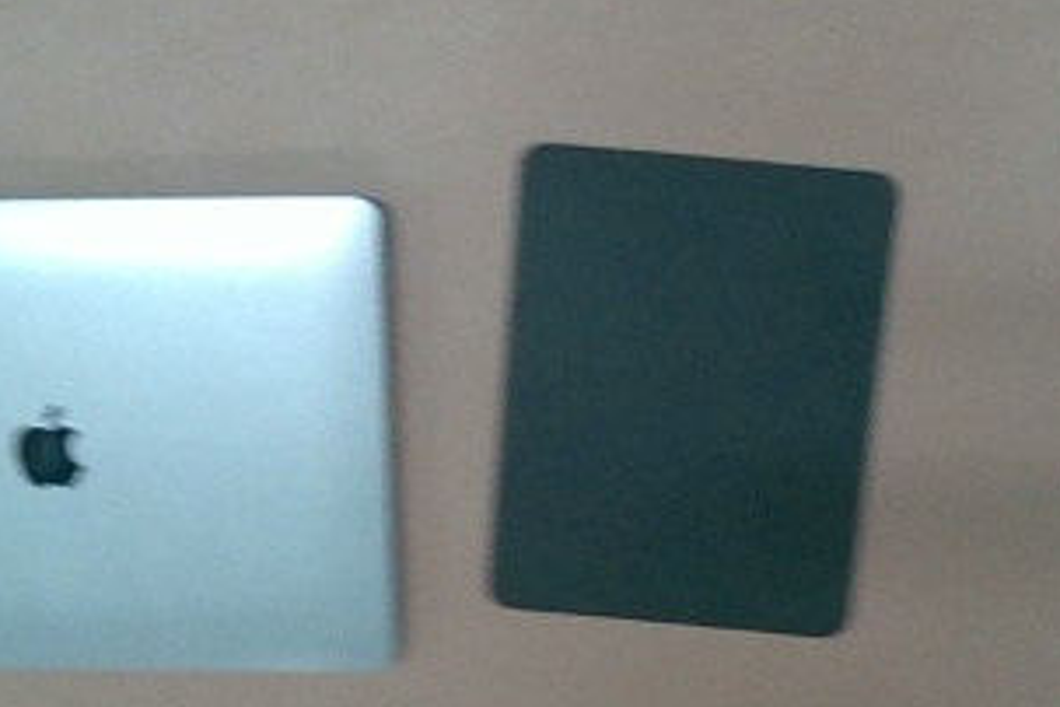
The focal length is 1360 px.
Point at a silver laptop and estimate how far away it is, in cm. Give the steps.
Pixel: (71, 435)
Opposite edges: (39, 200), (44, 665)
Span in pixels = √((44 − 39)² + (665 − 200)²) = 465 px
True span ≈ 21.1 cm
Depth = focal length × true span ÷ span in pixels = 1360 × 21.1 ÷ 465 = 61.7 cm
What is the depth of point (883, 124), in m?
0.58
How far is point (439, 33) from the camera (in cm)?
57.8
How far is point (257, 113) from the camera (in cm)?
58.4
